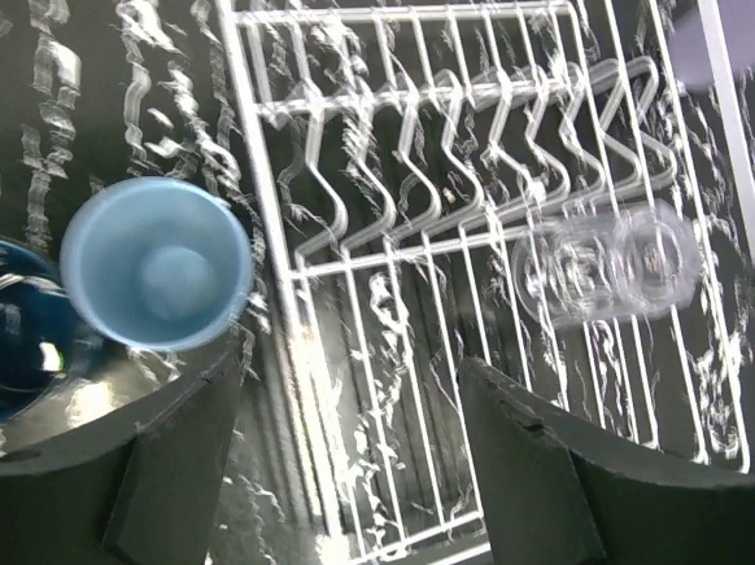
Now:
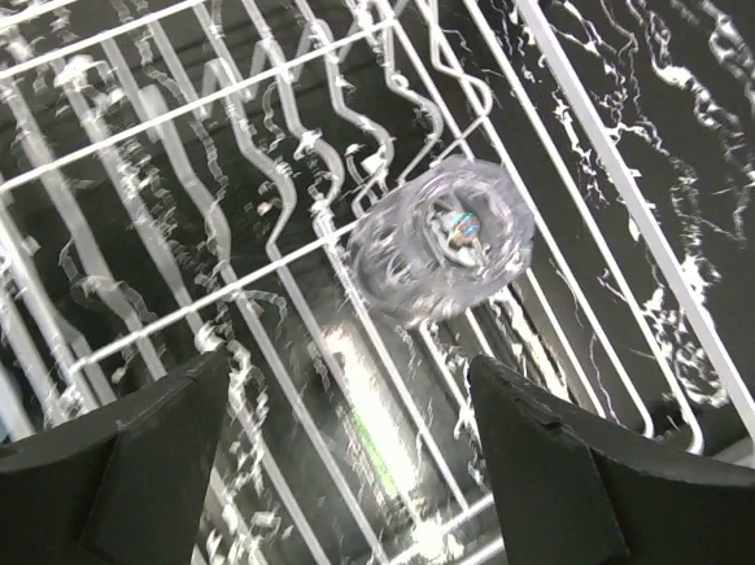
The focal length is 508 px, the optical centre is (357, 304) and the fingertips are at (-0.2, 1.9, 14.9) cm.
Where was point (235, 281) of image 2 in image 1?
[428, 246]
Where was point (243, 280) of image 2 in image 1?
[433, 247]
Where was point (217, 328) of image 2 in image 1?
[391, 281]
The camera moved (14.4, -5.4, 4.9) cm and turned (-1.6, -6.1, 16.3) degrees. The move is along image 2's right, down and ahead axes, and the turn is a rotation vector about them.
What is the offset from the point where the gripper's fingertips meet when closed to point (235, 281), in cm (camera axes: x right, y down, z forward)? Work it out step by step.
Same point in image 1: (428, 246)
Lens distortion: small
Without the rotation = (428, 246) rotated by (1.6, 6.1, -16.3) degrees = (462, 205)
Parallax in x = 462 - 235 = 227 px
Pixels from centre = 462 - 357 = 105 px
Depth = (focal length * move right - pixels from centre * move ahead) / parallax = (508 * 14.4 - 105 * 4.9) / 227 = (7315.2 - 514.5) / 227 = 6800.7 / 227 = 30.0 cm
Right of the camera = (x - centre x) * depth / focal length = (235 - 357) * 30.0 / 508 = -7.2 cm
Down from the camera = (y - centre y) * depth / focal length = (281 - 304) * 30.0 / 508 = -1.4 cm
Offset = (right, down, depth) - fingertips = (-7.2, -1.4, 30.0) - (-0.2, 1.9, 14.9) = (-7.0, -3.3, 15.1) cm
Between the fingers? no
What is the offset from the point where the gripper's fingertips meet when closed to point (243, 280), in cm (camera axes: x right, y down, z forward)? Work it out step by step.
Same point in image 1: (433, 247)
Lens distortion: small
Without the rotation = (433, 247) rotated by (1.6, 6.1, -16.3) degrees = (467, 204)
Parallax in x = 467 - 243 = 224 px
Pixels from centre = 467 - 357 = 110 px
Depth = (focal length * move right - pixels from centre * move ahead) / parallax = (508 * 14.4 - 110 * 4.9) / 224 = (7315.2 - 539) / 224 = 6776.2 / 224 = 30.3 cm
Right of the camera = (x - centre x) * depth / focal length = (243 - 357) * 30.3 / 508 = -6.8 cm
Down from the camera = (y - centre y) * depth / focal length = (280 - 304) * 30.3 / 508 = -1.4 cm
Offset = (right, down, depth) - fingertips = (-6.8, -1.4, 30.3) - (-0.2, 1.9, 14.9) = (-6.6, -3.3, 15.4) cm
Between the fingers? no
